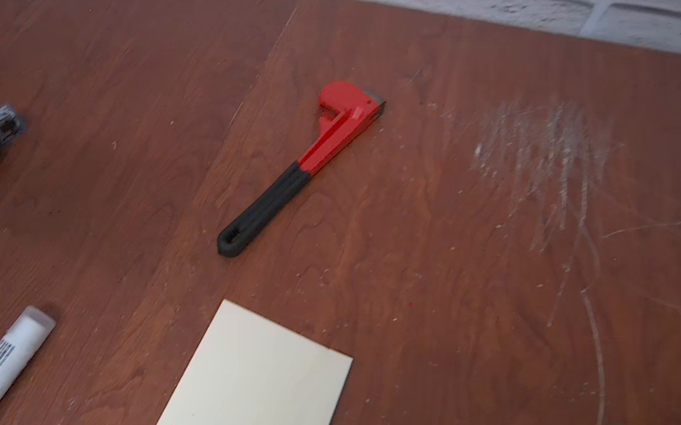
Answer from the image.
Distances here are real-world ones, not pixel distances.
Measured point to point, the point at (418, 398) and the point at (333, 275) are 4.2in apart.
The Euclidean distance from the point at (38, 82) to the point at (115, 44) measures 4.1in.
In camera coordinates, the point at (38, 82) has a depth of 17.3in.
The distance between the lens and the point at (662, 129) is 19.0in.
Seen from the camera, the point at (115, 44) lies at a depth of 19.2in.
From the lens, the point at (333, 275) is about 13.7in away.
Out of the point at (418, 398) and the point at (399, 67), the one further from the camera is the point at (399, 67).
From the look of it, the point at (237, 303) is 12.7in from the camera.
